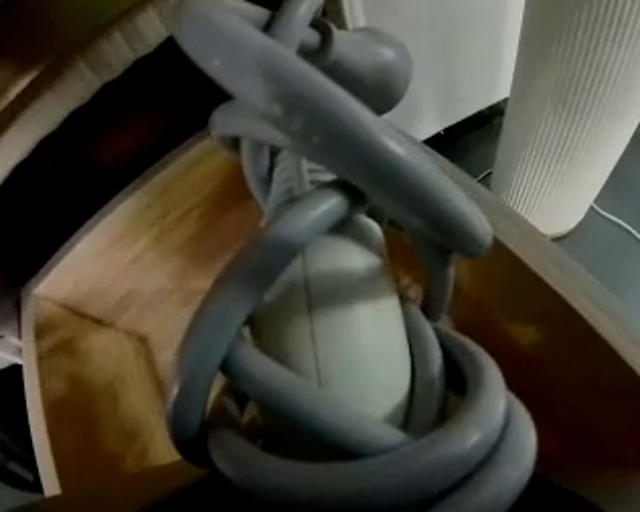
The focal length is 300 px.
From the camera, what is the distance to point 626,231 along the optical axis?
467mm

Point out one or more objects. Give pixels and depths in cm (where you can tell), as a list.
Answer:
- hair dryer (333, 330): 9.5 cm
- open wooden drawer (118, 363)
- white fluted pedestal (586, 57)

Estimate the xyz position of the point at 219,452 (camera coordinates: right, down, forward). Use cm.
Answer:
(-3.3, 6.0, 8.4)

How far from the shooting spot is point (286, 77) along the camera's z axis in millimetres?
75

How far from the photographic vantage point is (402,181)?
0.084 m

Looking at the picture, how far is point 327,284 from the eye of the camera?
0.098 m

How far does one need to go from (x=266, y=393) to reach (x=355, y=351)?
0.030 m

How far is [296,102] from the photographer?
77 millimetres

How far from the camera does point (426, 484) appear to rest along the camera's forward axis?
0.064 metres

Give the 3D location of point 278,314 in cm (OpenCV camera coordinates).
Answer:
(-1.4, 1.9, 9.9)

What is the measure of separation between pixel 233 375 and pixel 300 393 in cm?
2.1

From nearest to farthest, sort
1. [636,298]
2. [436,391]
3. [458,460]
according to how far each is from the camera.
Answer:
[458,460]
[436,391]
[636,298]

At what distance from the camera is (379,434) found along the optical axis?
7.7cm

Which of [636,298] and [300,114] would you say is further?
[636,298]

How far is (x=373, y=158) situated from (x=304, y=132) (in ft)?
0.065

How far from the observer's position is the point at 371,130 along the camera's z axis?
0.258ft

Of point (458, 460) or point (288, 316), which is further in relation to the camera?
point (288, 316)

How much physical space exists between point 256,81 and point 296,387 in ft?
0.280
